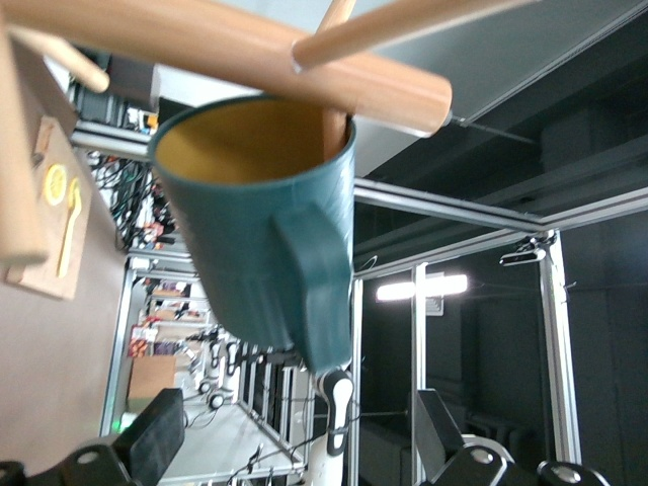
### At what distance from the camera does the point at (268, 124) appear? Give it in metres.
Looks like 0.182 metres.

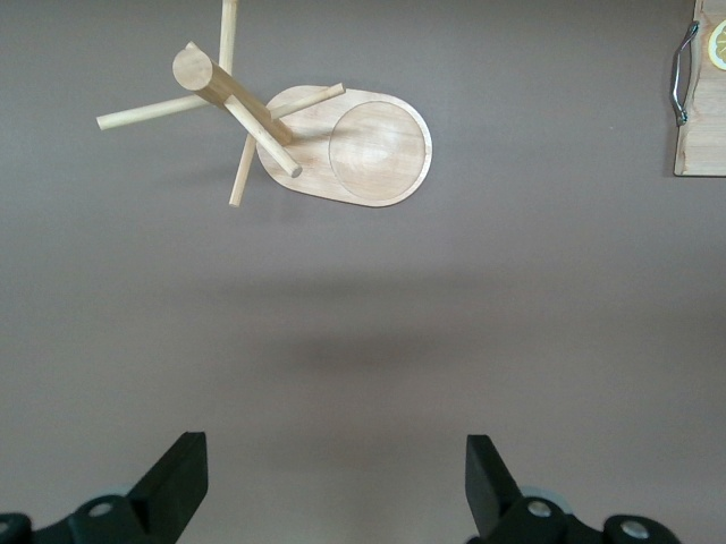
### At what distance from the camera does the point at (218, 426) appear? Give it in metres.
Looks like 0.614 metres.

